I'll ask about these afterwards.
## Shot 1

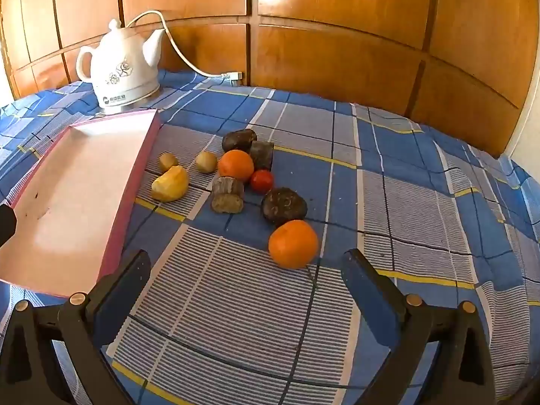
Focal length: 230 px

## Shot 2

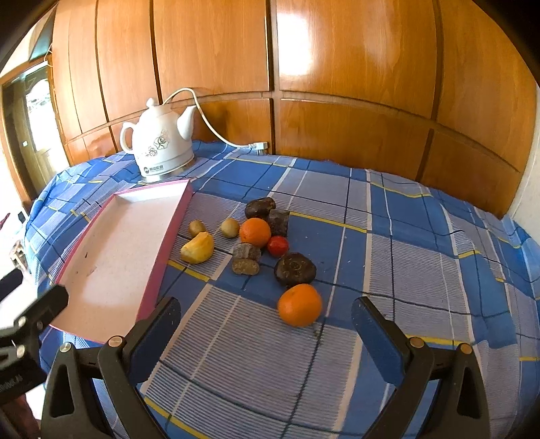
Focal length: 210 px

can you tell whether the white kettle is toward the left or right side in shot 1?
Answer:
left
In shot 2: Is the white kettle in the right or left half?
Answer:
left
